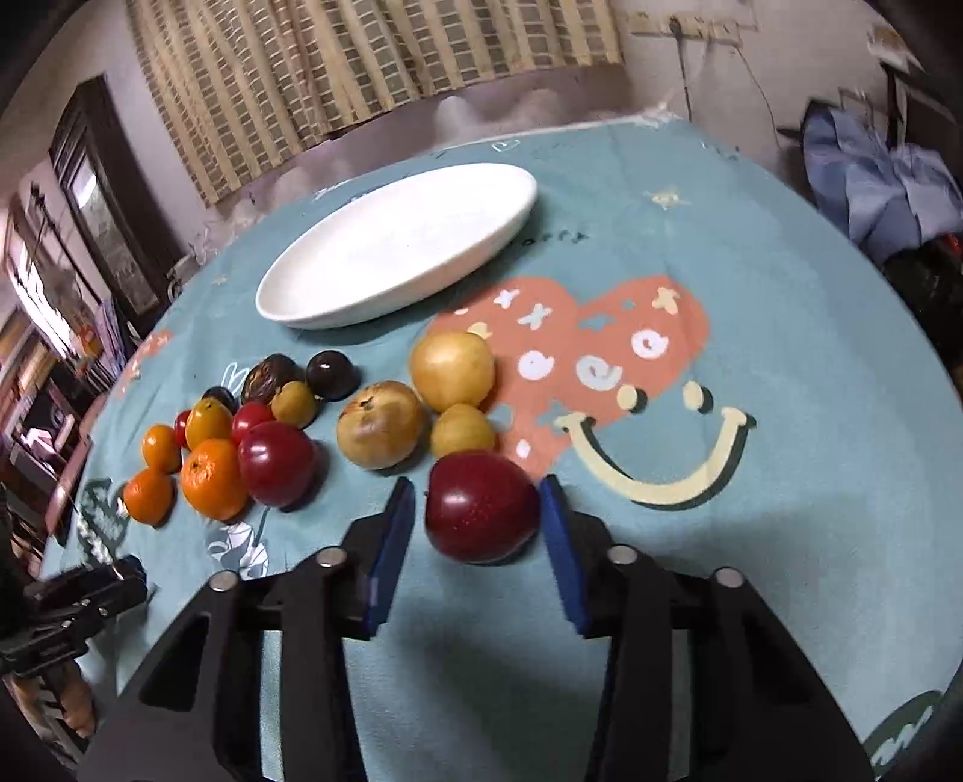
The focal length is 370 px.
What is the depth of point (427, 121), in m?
0.854
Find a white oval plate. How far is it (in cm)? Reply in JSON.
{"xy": [396, 245], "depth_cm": 30.6}
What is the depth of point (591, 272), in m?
0.203
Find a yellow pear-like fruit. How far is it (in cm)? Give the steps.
Pixel: (452, 365)
Edges: (411, 377), (494, 364)
Size in the image = √((494 - 411)² + (377 - 364)²) = 84 px
Actual size ≈ 3.7 cm
Depth = focal length × actual size / size in the image = 370 × 3.7 / 84 = 16.3 cm
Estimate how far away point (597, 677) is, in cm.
8.4
